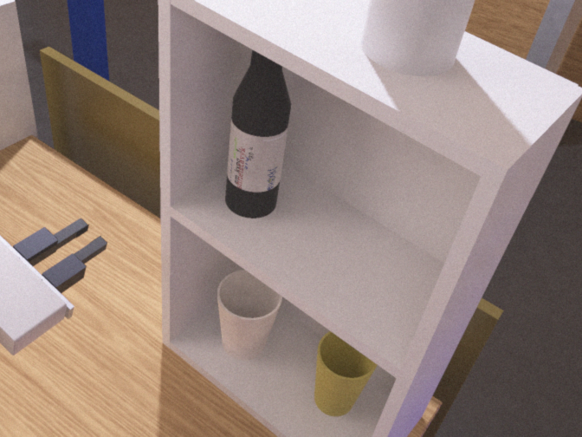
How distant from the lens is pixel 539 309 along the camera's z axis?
200.2 centimetres

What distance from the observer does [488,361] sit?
6.014 feet

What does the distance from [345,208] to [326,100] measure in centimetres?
13.2

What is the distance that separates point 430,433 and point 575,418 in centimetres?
87.4

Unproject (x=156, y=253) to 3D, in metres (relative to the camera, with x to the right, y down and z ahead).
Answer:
(-0.214, 0.056, 1.059)

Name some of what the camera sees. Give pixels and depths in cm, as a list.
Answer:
- cup (248, 303): 92.7 cm
- bottle (257, 139): 67.3 cm

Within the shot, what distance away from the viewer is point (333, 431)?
85.3 centimetres

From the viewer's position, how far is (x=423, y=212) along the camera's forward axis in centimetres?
72.0

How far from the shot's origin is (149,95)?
2559 mm

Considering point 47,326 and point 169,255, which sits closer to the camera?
point 47,326

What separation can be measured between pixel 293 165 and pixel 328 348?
0.798 ft

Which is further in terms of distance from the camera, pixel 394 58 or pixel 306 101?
pixel 306 101

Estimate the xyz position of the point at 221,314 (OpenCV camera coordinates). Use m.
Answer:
(-0.091, 0.125, 0.860)

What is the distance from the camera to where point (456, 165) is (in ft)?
2.168

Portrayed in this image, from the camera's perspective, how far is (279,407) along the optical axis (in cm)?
86.9

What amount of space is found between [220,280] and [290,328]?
125 millimetres

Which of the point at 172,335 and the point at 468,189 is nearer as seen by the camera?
the point at 468,189

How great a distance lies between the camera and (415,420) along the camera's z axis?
84.9 cm
